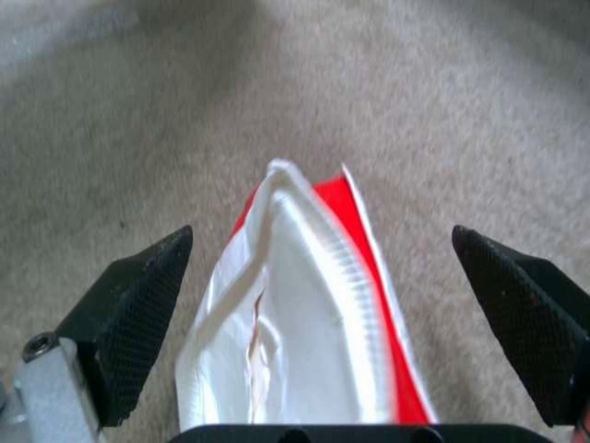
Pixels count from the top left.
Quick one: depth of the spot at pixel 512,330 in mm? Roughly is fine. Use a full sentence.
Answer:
The spot at pixel 512,330 has a depth from the camera of 90 millimetres.
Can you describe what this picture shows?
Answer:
A gripper with two black fingers is positioned over a shiny white and red packet on a speckled grey-brown surface.
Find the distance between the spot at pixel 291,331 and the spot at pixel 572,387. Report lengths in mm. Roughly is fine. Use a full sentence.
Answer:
The direct distance between the spot at pixel 291,331 and the spot at pixel 572,387 works out to 95 millimetres.
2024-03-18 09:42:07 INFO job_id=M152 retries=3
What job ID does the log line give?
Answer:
The job ID is M152.
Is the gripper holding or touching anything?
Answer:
The fingers are open with a white and red packet between them, and they don't appear to be gripping it.
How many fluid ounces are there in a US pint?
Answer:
16 fluid ounces
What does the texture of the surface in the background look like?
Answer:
Speckled, like carpet
